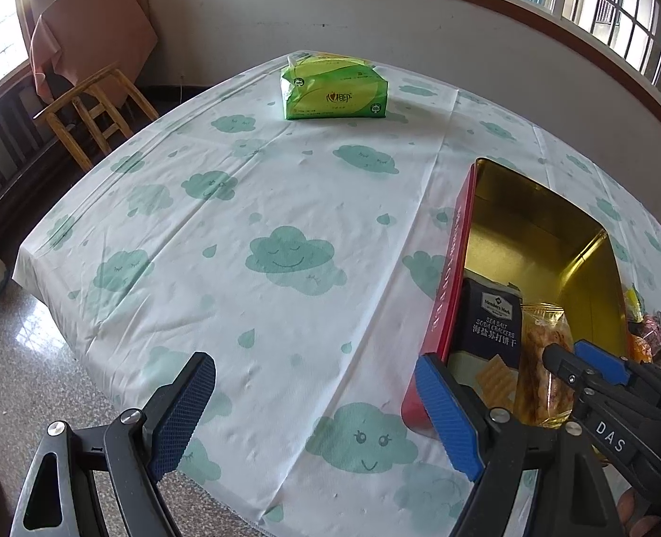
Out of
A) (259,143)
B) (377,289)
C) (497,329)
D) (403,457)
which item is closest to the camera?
(403,457)

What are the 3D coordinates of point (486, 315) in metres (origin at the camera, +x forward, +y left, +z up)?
(0.180, -0.108, -0.032)

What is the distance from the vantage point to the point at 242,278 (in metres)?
0.212

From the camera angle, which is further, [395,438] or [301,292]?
[301,292]

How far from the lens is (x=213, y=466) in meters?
0.137

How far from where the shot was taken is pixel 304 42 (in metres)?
1.086

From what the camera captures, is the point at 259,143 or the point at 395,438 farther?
the point at 259,143

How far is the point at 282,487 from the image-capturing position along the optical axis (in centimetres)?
13.4

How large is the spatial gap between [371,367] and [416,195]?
17.2cm

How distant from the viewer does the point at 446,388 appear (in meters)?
0.088

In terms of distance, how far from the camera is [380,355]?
0.184m

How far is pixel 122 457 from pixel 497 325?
213mm

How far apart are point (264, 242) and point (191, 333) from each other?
0.093 meters

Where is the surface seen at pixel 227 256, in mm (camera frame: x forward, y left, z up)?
(222, 82, 10)

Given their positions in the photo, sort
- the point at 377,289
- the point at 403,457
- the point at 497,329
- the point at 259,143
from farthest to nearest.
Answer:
the point at 259,143 > the point at 377,289 > the point at 497,329 > the point at 403,457

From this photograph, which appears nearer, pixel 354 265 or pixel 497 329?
pixel 497 329

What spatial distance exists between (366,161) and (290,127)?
0.112m

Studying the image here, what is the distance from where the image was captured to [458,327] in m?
0.176

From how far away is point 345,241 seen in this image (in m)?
0.235

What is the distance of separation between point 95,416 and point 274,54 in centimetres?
174.7

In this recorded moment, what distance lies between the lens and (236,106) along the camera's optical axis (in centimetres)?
37.1

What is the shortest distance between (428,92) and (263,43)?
1235 millimetres

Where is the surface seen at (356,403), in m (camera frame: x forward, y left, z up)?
(0.166, -0.017, -0.083)
